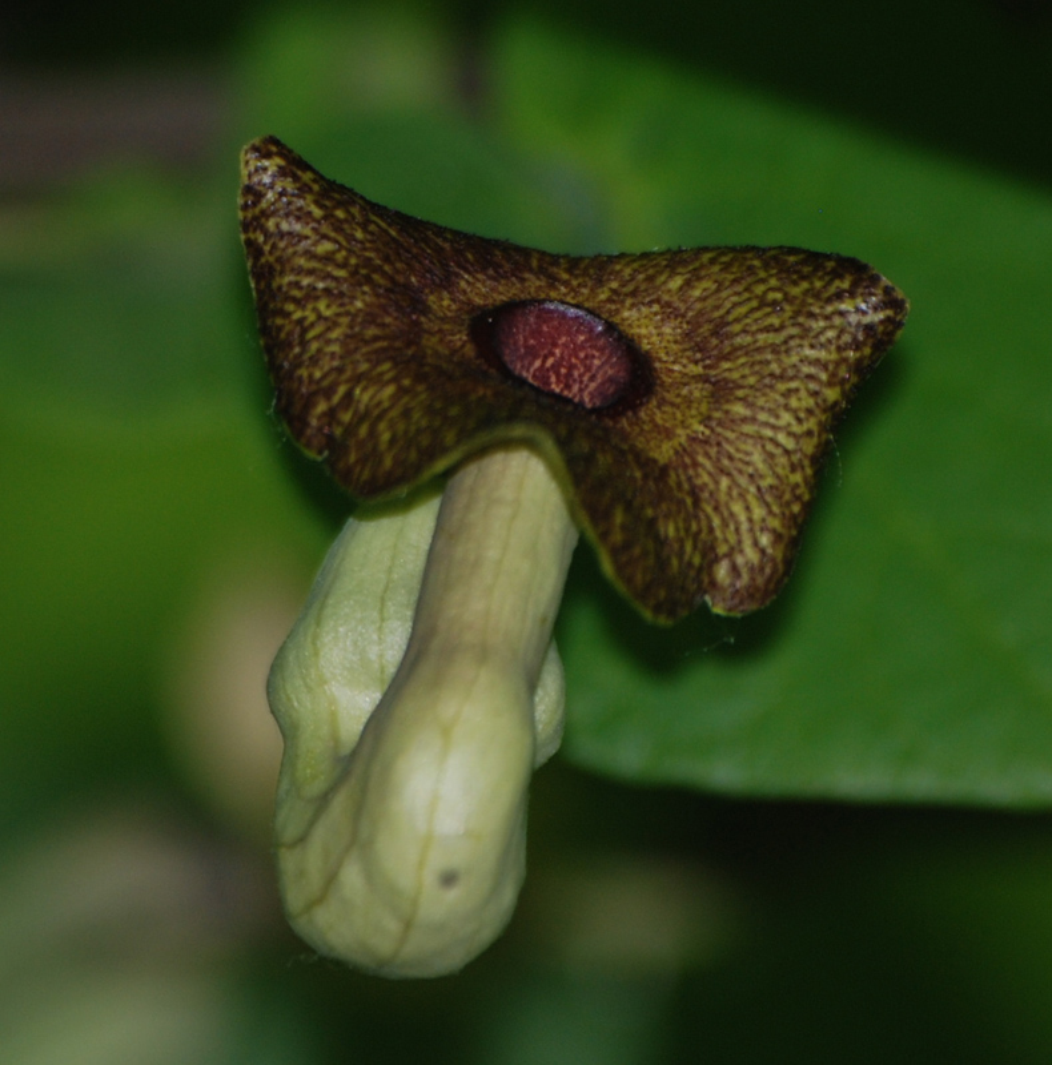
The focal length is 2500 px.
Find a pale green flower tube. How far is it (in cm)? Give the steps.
Position in the image: (424, 720)
Endpoints: (364, 968), (484, 457)
Span in the image = sqrt((484 - 364)**2 + (968 - 457)**2) = 525 px
Physical span ~ 1.8 cm
Distance = focal length * physical span / span in the image = 2500 * 1.8 / 525 = 8.6 cm
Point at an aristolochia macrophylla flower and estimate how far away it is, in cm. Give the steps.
Position in the image: (566, 372)
Endpoints: (252, 281), (827, 441)
Span in the image = sqrt((827 - 252)**2 + (441 - 281)**2) = 597 px
Physical span ~ 2.1 cm
Distance = focal length * physical span / span in the image = 2500 * 2.1 / 597 = 8.8 cm
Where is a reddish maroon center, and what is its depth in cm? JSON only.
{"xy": [563, 350], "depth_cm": 9.2}
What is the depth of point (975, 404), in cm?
11.7
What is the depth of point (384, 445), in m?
0.084
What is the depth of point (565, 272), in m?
0.094
